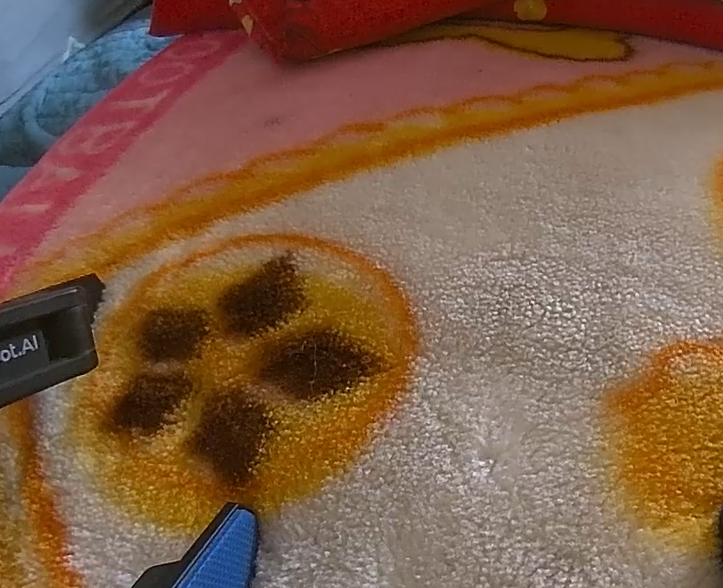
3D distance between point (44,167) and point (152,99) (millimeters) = 67
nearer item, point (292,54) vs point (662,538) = point (662,538)
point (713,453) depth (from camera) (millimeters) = 88
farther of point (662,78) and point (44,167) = point (44,167)
